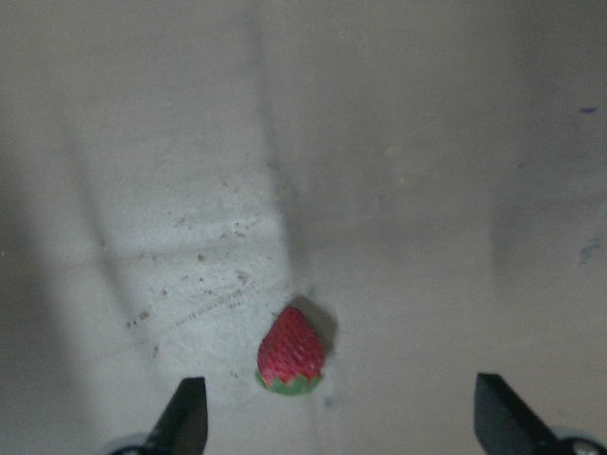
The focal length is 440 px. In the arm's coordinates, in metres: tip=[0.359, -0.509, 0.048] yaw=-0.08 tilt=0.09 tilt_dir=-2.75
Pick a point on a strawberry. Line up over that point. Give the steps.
Strawberry: pixel (291, 353)
Going straight down, the gripper lands at: (339, 337)
Offset right in the image ~ -0.021 m
Offset up in the image ~ -0.001 m
Image right, in the arm's axes = (cos(yaw), sin(yaw)) = (cos(-0.08), sin(-0.08)) = (0.997, -0.080)
Image up, in the arm's axes = (-sin(yaw), cos(yaw)) = (0.080, 0.997)
Move = offset right * image right + offset up * image up = -0.021 * (0.997, -0.080) + (-0.001) * (0.080, 0.997) = (-0.021, 0.001) m
Target = tip + move = (0.359, -0.509) + (-0.021, 0.001) = (0.338, -0.508) m
Distance to move = sqrt((-0.021)**2 + 0.001**2) = 0.021 m
Lined up before the move (within 0.02 m)? 0.021 >= 0.02, so no
